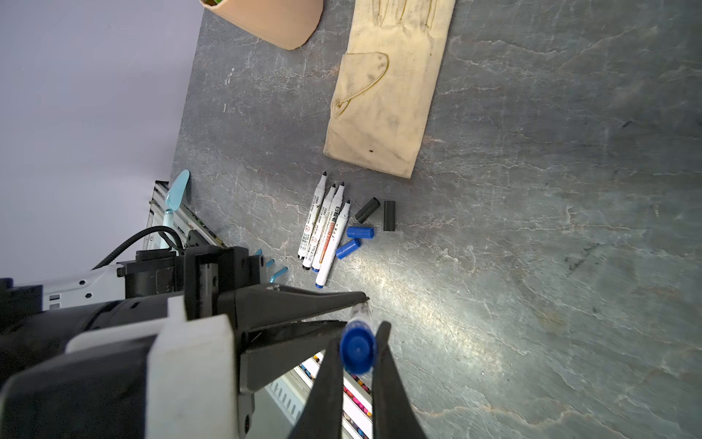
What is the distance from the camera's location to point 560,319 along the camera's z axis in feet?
0.72

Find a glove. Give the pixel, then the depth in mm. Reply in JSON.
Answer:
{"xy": [383, 95], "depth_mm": 305}

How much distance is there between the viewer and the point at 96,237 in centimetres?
60.1

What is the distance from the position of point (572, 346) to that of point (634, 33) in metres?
0.25

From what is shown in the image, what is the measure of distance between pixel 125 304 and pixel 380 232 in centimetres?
23.6

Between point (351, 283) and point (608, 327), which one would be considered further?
point (351, 283)

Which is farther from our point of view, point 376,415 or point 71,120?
point 71,120

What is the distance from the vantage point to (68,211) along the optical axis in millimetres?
543

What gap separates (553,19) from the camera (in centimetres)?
22.3

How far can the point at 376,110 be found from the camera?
0.31m

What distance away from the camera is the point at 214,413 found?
6.7cm

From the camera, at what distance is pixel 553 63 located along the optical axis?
222 millimetres

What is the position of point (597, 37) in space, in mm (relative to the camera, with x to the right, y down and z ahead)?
(205, -137, 208)

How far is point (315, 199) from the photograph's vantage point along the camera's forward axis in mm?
348

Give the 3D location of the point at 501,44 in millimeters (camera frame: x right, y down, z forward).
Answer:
(145, -154, 244)

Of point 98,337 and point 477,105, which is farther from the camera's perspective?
point 477,105

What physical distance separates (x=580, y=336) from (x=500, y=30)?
10.82 inches

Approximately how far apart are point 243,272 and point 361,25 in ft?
1.02
